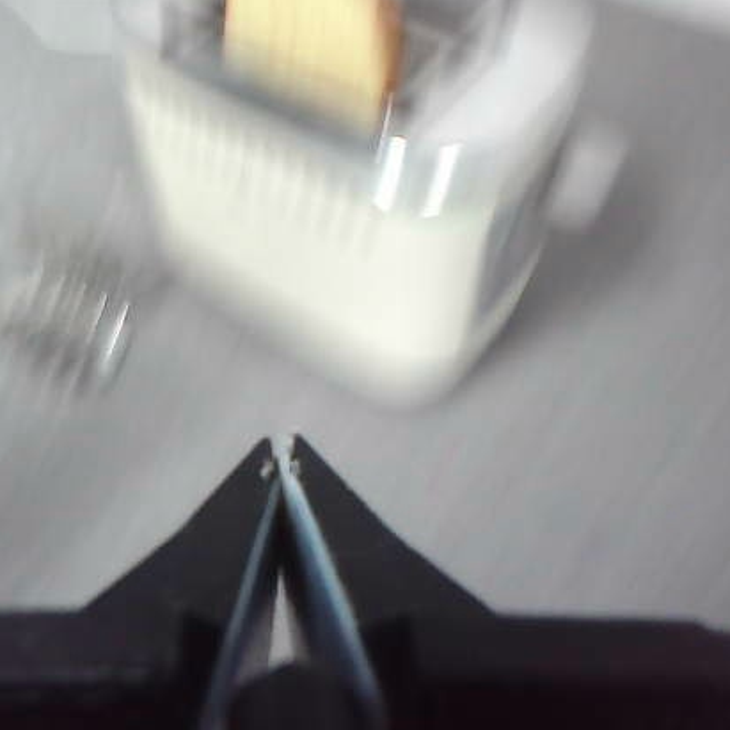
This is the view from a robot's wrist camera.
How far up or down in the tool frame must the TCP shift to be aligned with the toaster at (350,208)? down: 3.0cm
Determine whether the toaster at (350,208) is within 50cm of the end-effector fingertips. yes
